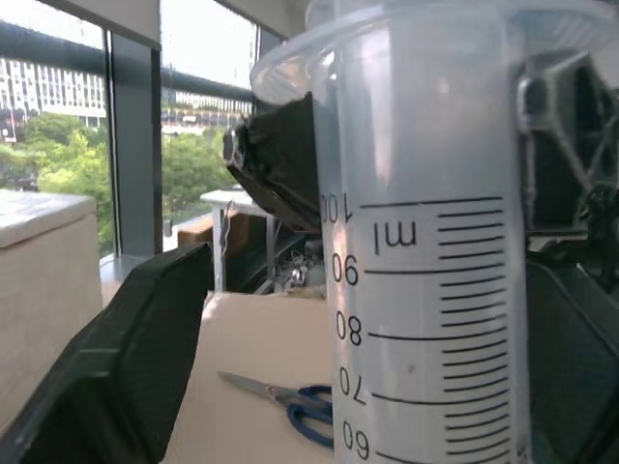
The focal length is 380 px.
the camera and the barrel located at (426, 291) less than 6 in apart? Yes.
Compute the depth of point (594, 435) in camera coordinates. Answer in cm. 6.0
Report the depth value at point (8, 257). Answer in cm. 28.7
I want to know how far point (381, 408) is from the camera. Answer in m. 0.079
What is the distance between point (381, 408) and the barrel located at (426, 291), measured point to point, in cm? 2.8
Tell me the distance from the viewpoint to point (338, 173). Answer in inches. 3.0
